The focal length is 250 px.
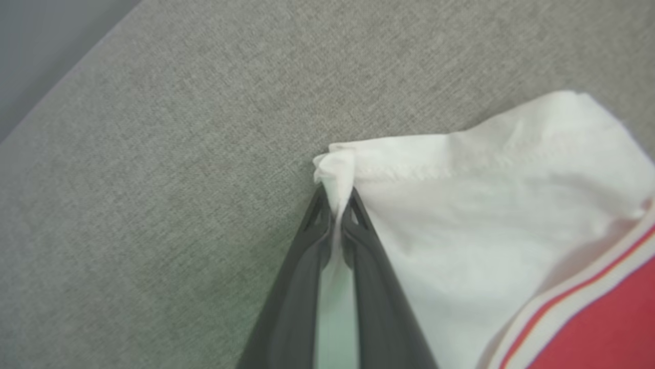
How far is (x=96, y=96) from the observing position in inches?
3.87

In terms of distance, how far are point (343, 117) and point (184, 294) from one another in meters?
0.089

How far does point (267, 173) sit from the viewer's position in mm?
93

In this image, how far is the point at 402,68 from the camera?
9.4 centimetres

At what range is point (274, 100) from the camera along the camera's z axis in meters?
0.095

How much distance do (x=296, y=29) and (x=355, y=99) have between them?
1.39 inches

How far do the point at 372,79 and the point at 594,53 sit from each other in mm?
84

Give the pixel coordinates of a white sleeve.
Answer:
[486, 205]

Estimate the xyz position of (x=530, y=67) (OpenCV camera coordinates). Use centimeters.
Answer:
(7.7, -4.0, 9.2)

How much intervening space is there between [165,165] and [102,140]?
0.029m

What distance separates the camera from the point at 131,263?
9.2 cm

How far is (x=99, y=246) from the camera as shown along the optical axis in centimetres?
9.3

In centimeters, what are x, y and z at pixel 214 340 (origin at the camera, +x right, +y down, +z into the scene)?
(-4.1, 6.0, 8.8)

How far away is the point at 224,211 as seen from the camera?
0.092 metres

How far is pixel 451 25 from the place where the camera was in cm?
9.2
